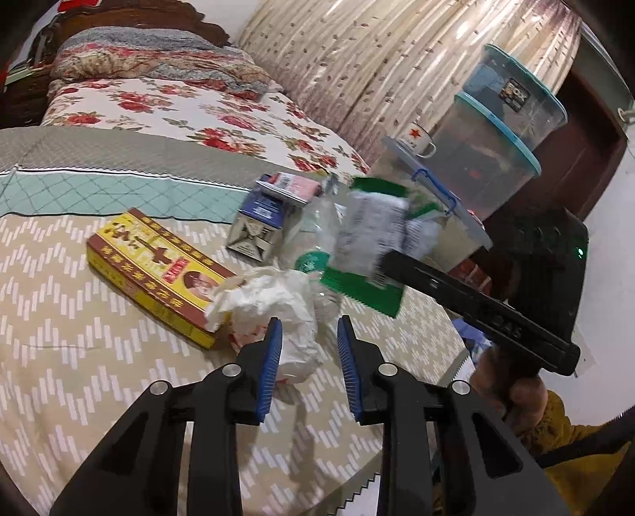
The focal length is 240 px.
- I'd like the distance from the camera to the white mug. Answer in cm.
- 60.6cm.
- Where in the image do you see the yellow-and-red box, and how far from the camera (in cm)?
- (159,274), 14.3cm
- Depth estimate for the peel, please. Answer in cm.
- I don't see any peel in this image.
- The blue-and-white carton — depth (cm)?
- 21.9cm.
